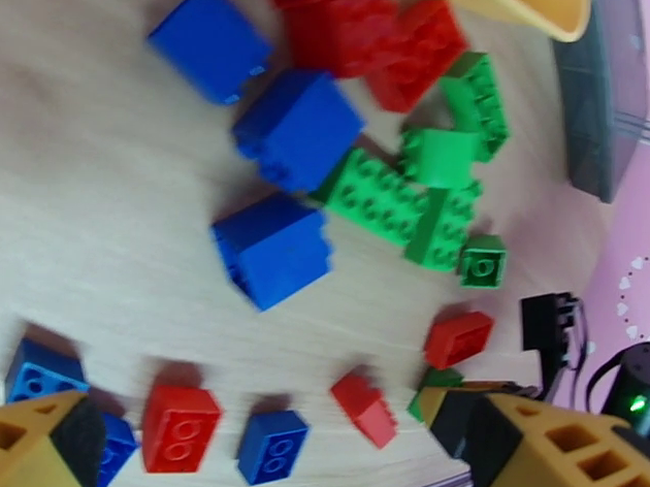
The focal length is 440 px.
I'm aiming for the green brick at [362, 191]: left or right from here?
right
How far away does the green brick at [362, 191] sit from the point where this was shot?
roughly 0.205m
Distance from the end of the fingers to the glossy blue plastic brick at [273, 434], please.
roughly 0.152m
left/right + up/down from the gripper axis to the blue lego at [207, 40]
left 0.029m; up 0.072m
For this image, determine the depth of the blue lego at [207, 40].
roughly 0.150m
